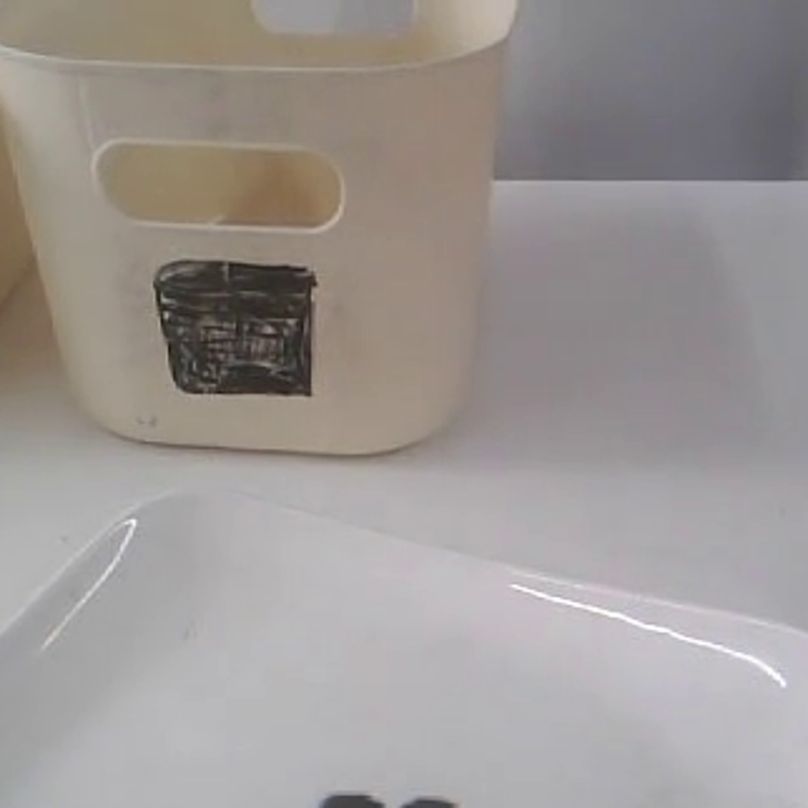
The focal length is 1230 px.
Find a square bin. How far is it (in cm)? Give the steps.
Location: (252, 252)
Edge pixels: (31, 227), (485, 227)
Apparent size = 485 - 31 = 454 px
Actual size ≈ 15.4 cm
Depth = focal length * actual size / apparent size = 1230 * 15.4 / 454 = 41.7 cm
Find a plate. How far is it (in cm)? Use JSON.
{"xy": [337, 754], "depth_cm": 34.6}
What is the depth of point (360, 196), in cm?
39.1
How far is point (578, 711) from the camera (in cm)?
35.9
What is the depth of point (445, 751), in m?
0.346
